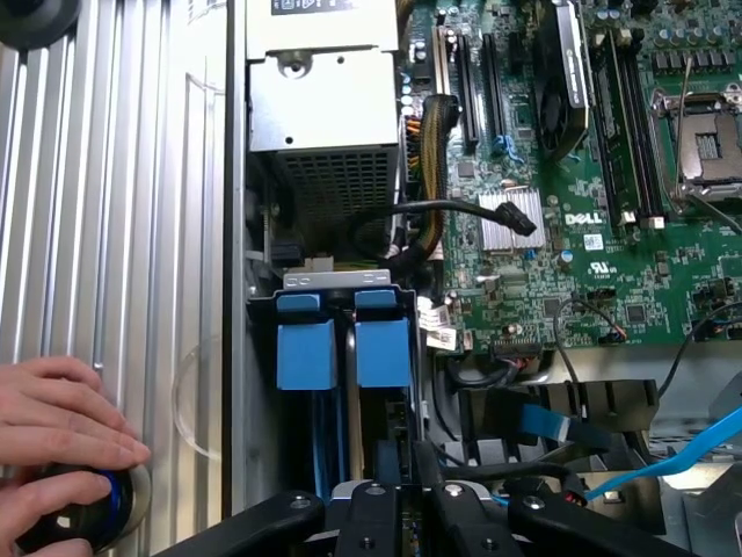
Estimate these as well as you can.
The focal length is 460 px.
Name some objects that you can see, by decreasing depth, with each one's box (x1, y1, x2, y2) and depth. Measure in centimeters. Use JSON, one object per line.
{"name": "black RAM module", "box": [481, 34, 505, 138], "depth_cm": 35.4}
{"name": "black RAM module", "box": [457, 35, 480, 149], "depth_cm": 34.8}
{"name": "blue cable", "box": [493, 135, 509, 155], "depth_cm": 33.9}
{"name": "green motherboard", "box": [403, 0, 742, 353], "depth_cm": 32.5}
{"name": "silver heatsink", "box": [479, 189, 546, 251], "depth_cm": 32.5}
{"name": "black cooling fan", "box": [533, 0, 589, 160], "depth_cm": 28.8}
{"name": "blue cable", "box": [312, 393, 325, 500], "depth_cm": 20.0}
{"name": "blue cable", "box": [585, 406, 742, 500], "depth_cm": 19.6}

